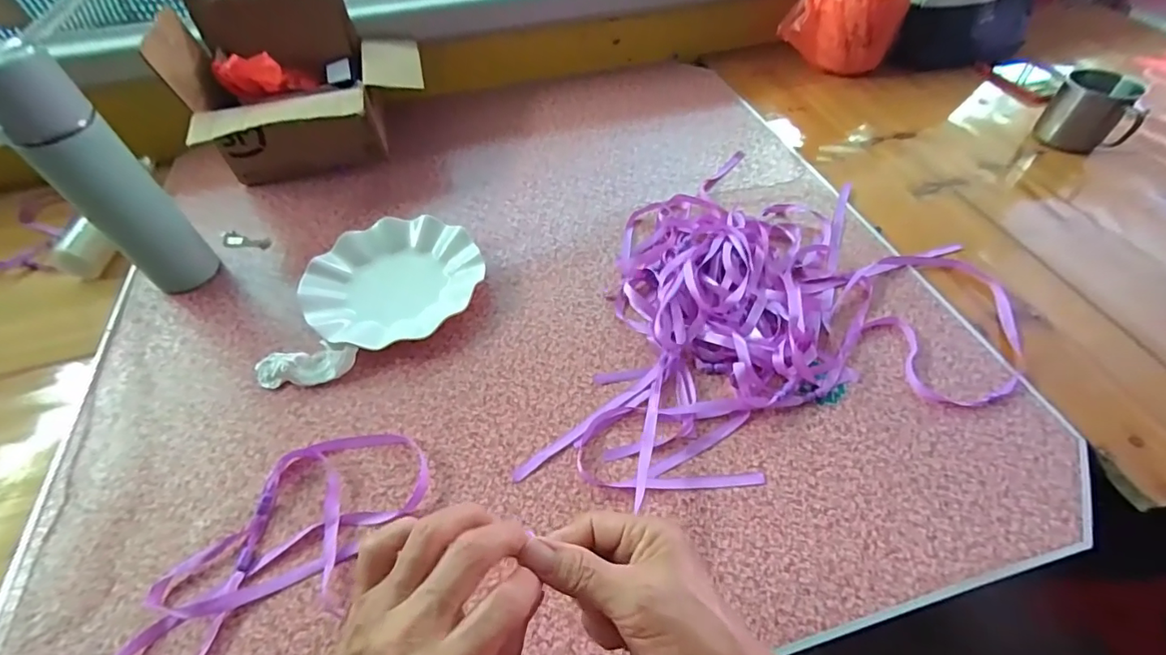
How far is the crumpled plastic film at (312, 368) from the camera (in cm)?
47.9
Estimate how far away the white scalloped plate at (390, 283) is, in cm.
54.4
